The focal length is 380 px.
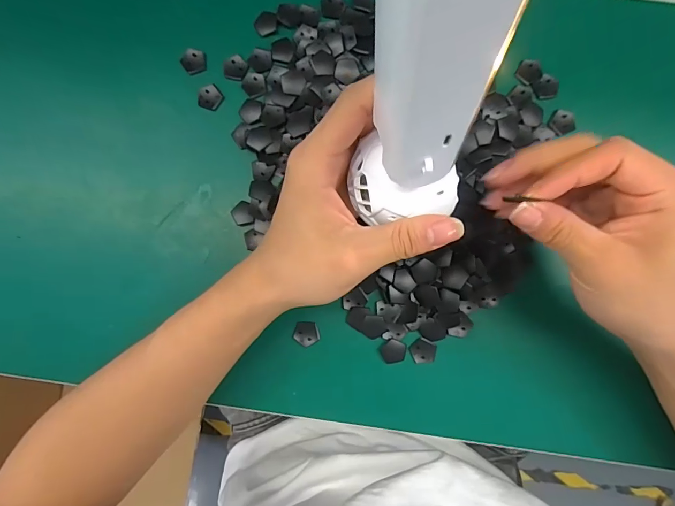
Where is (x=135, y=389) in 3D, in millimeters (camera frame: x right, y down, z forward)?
(-122, 82, 231)

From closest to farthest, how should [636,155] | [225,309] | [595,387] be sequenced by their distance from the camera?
1. [636,155]
2. [225,309]
3. [595,387]

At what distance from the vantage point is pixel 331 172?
0.626 feet

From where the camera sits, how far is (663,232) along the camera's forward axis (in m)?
0.18

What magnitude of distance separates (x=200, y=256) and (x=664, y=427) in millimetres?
347

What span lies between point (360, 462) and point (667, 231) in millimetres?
289

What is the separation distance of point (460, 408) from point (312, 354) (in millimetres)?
120

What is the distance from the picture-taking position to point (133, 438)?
241 mm

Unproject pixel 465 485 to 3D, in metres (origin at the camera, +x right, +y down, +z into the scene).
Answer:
(0.099, 0.180, 0.297)

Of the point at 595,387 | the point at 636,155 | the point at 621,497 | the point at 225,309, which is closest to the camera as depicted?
the point at 636,155

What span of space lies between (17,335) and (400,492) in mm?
407

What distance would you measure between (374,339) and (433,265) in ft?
0.23

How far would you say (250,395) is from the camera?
0.28m

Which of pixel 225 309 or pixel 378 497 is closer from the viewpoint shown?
pixel 225 309

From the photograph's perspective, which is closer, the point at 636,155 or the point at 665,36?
the point at 636,155

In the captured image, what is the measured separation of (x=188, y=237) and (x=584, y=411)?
316 millimetres

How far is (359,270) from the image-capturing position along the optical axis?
18.9 cm

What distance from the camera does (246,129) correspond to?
290 millimetres

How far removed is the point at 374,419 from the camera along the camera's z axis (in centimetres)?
28.8

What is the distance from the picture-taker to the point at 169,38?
40.6cm

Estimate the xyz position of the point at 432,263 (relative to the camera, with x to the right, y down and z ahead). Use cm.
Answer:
(6.9, 0.8, 28.1)

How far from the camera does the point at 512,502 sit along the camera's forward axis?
291 millimetres

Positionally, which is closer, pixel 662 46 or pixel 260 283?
pixel 260 283
